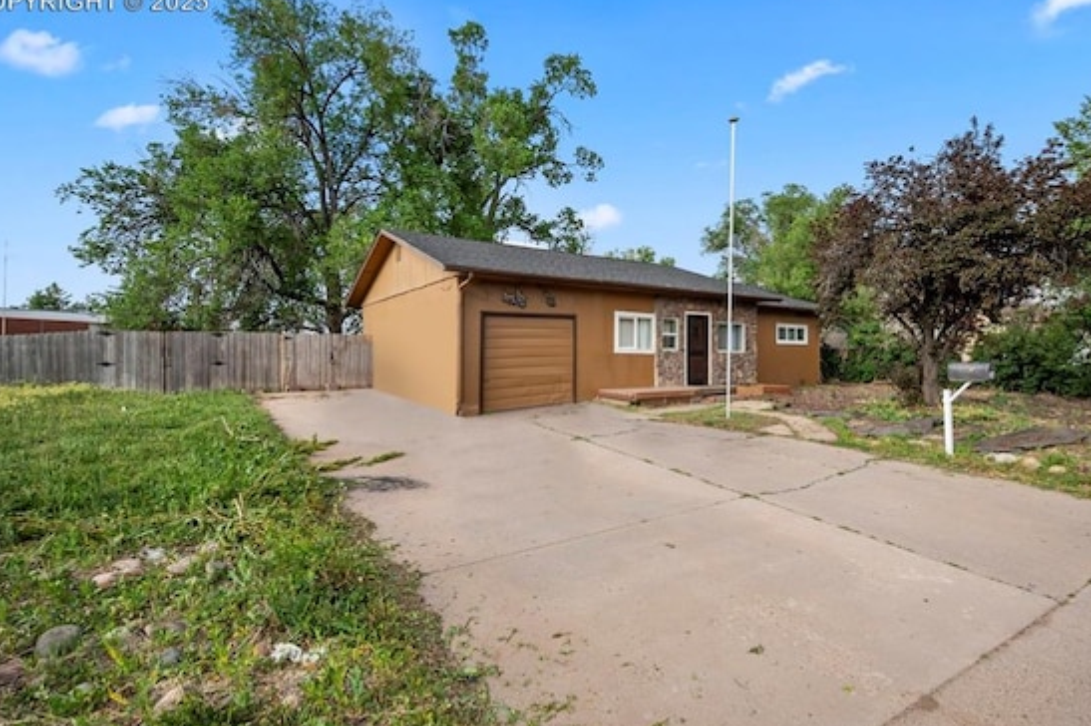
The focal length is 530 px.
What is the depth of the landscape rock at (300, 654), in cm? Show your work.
Edges: (270, 651), (322, 655)
Actual span ≈ 22.7 cm
Span in the image = sqrt((322 - 270)^2 + (655 - 651)^2) = 52 px
Depth = focal length * actual span / span in the image = 530 * 22.7 / 52 = 231.4 cm
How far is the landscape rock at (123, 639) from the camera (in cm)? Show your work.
Edges: (102, 640), (142, 633)
Actual span ≈ 18.4 cm
Span in the image = sqrt((142 - 102)^2 + (640 - 633)^2) = 41 px
Depth = focal length * actual span / span in the image = 530 * 18.4 / 41 = 237.9 cm
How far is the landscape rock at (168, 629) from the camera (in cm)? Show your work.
Edges: (143, 631), (188, 627)
Actual span ≈ 21.3 cm
Span in the image = sqrt((188 - 143)^2 + (631 - 627)^2) = 45 px
Depth = focal length * actual span / span in the image = 530 * 21.3 / 45 = 250.9 cm
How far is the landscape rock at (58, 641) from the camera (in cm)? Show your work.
Edges: (34, 650), (81, 632)
Actual span ≈ 22.8 cm
Span in the image = sqrt((81 - 34)^2 + (650 - 632)^2) = 50 px
Depth = focal length * actual span / span in the image = 530 * 22.8 / 50 = 241.7 cm
